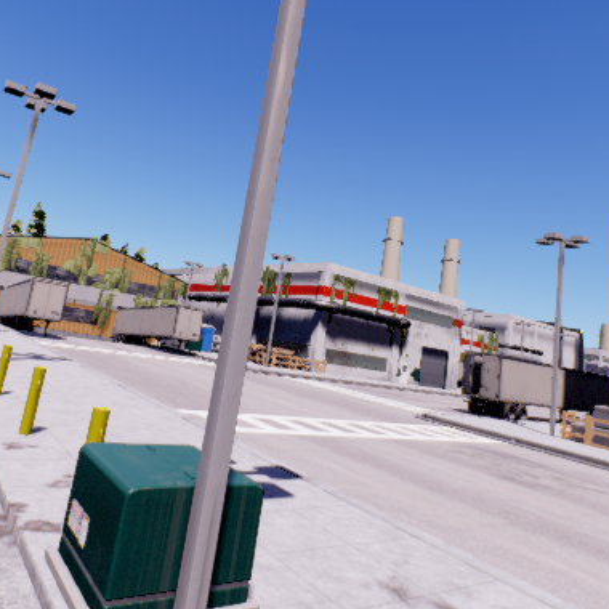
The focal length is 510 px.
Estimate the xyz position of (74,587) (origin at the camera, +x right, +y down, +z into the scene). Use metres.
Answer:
(-1.95, 2.34, 4.53)

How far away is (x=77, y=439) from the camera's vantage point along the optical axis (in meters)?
9.62

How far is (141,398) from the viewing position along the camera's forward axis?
1588 cm

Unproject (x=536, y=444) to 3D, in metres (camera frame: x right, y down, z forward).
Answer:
(9.37, 5.53, 22.69)

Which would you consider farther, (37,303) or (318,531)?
(37,303)

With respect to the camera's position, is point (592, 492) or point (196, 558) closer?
point (196, 558)

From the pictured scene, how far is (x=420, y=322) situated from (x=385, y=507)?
52972mm

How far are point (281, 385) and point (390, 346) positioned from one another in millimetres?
28198

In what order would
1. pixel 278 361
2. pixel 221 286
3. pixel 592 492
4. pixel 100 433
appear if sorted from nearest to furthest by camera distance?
pixel 100 433
pixel 592 492
pixel 278 361
pixel 221 286

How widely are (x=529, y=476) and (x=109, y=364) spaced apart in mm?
20088

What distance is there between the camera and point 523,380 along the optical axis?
35.1m

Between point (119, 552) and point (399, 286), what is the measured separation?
56.3m

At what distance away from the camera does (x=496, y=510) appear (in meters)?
11.4

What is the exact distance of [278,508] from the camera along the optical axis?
7.91 metres

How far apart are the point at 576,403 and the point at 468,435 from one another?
19.6 metres

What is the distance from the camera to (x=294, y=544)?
6.70m

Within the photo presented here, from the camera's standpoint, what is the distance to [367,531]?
770 centimetres

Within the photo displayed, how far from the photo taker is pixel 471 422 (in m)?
26.9

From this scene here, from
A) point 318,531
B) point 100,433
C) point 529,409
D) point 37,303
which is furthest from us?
point 529,409

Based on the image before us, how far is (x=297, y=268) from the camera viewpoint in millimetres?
55947

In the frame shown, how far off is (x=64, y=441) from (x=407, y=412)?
22.2 metres

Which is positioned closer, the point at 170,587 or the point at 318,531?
the point at 170,587

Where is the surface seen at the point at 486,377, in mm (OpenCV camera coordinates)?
(11388, 4351, 34378)
